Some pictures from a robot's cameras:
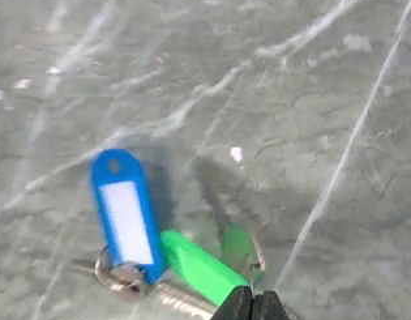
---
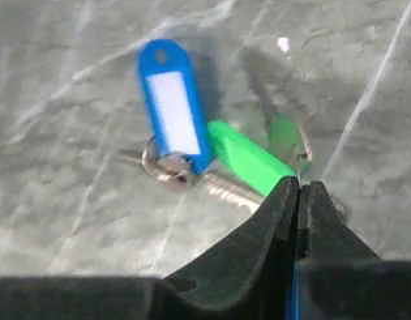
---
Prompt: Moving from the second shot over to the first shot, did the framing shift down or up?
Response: up

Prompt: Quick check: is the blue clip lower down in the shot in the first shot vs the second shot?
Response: yes

